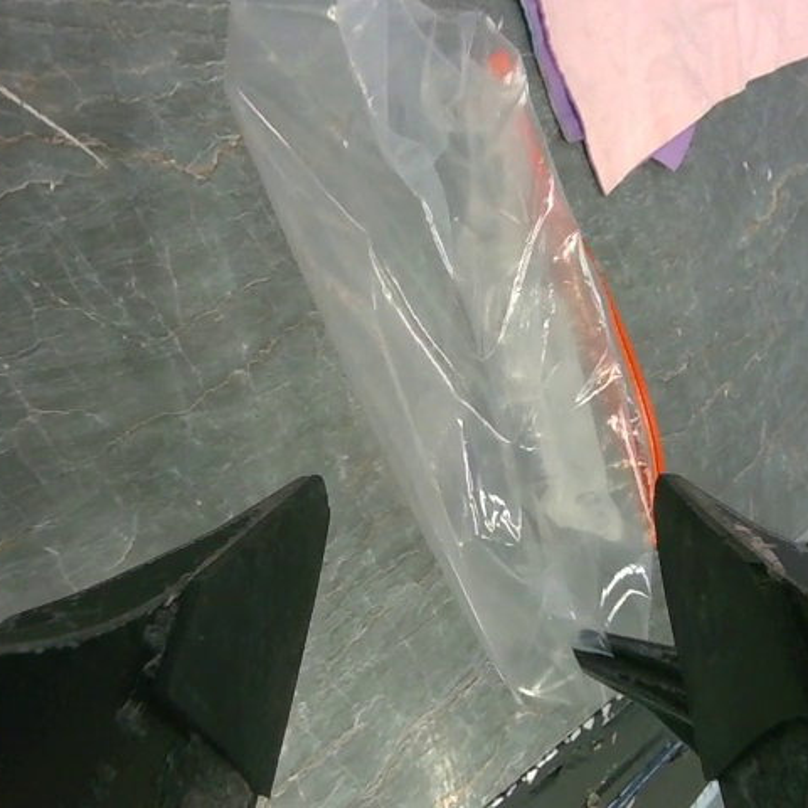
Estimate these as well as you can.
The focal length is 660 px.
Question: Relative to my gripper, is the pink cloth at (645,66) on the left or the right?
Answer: Right.

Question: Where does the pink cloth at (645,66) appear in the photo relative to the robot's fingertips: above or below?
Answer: Above.

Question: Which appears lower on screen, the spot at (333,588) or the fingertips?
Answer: The spot at (333,588).

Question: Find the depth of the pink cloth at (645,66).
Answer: 39.8cm.

